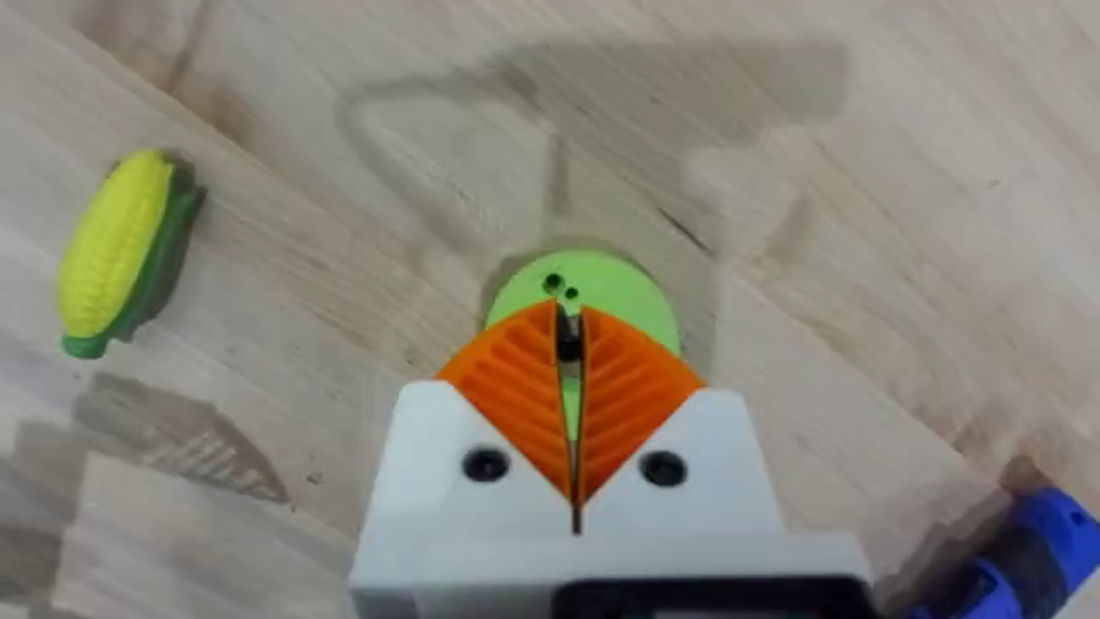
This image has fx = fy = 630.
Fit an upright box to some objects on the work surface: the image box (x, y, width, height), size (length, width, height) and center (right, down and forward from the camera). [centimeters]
yellow toy corn: [58, 150, 147, 209], [9.2, 3.3, 3.1], [-17.7, -2.3, 26.7] cm

